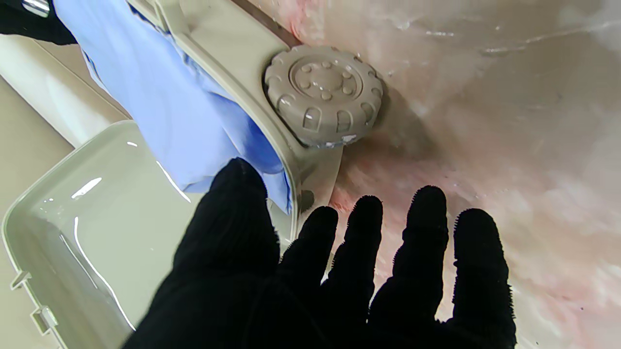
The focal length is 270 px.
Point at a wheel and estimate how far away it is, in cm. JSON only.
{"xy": [324, 86], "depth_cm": 12.1}
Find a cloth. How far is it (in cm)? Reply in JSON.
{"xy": [199, 130], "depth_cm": 14.0}
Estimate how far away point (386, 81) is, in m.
0.138
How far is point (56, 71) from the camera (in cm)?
40.6
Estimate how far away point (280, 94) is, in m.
0.114
